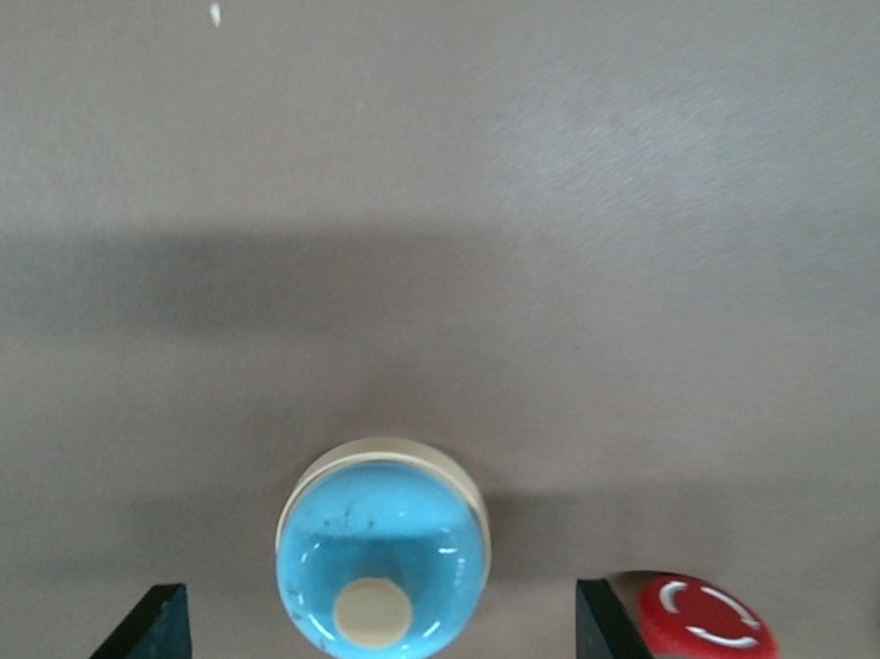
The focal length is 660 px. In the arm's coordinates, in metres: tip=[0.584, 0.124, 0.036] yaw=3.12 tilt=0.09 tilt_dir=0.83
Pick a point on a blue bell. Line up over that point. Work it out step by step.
Blue bell: at (381, 554)
Spot straight below the gripper: (382, 590)
Error right in the image ≈ -0.001 m
Error up in the image ≈ 0.007 m
Image right, in the arm's axes = (cos(yaw), sin(yaw)) = (cos(3.12), sin(3.12)) = (-1.000, 0.022)
Image up, in the arm's axes = (-sin(yaw), cos(yaw)) = (-0.022, -1.000)
Move = error right * image right + error up * image up = -0.001 * (-1.000, 0.022) + 0.007 * (-0.022, -1.000) = (0.001, -0.007) m
New position = tip + move = (0.584, 0.124) + (0.001, -0.007) = (0.585, 0.117) m
Distance to move = sqrt(0.001^2 + (-0.007)^2) = 0.007 m
Already lined up (within 0.02 m)? 0.007 < 0.02, so yes
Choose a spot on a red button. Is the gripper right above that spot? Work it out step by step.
Red button: at (704, 625)
Spot straight below the gripper: (382, 590)
Error right in the image ≈ 0.087 m
Error up in the image ≈ -0.020 m
Image right, in the arm's axes = (cos(yaw), sin(yaw)) = (cos(3.12), sin(3.12)) = (-1.000, 0.022)
Image up, in the arm's axes = (-sin(yaw), cos(yaw)) = (-0.022, -1.000)
Move = error right * image right + error up * image up = 0.087 * (-1.000, 0.022) + (-0.020) * (-0.022, -1.000) = (-0.087, 0.022) m
New position = tip + move = (0.584, 0.124) + (-0.087, 0.022) = (0.497, 0.146) m
Distance to move = sqrt((-0.087)^2 + 0.022^2) = 0.090 m
Lined up (within 0.02 m)? 0.090 >= 0.02, so no
